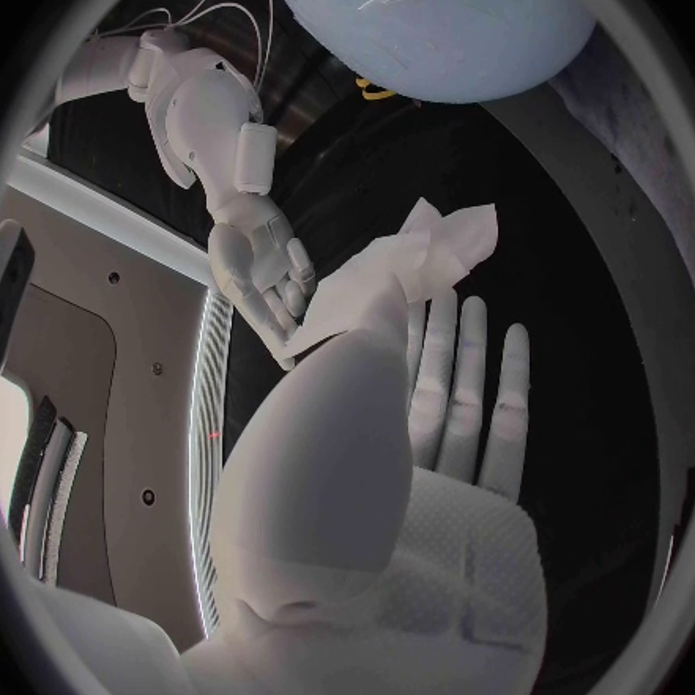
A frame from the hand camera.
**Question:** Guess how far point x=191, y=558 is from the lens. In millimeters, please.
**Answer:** About 880 millimeters from the camera.

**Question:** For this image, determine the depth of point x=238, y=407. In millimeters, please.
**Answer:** 1221 millimeters, roughly.

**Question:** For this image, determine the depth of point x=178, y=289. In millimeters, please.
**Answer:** That's 1181 millimeters.

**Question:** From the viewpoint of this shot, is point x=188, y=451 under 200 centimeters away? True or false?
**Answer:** true

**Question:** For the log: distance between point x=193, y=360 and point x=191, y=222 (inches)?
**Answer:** It comes to 30.1 inches.

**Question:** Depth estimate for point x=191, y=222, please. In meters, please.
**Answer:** I'd estimate 1.186 meters.

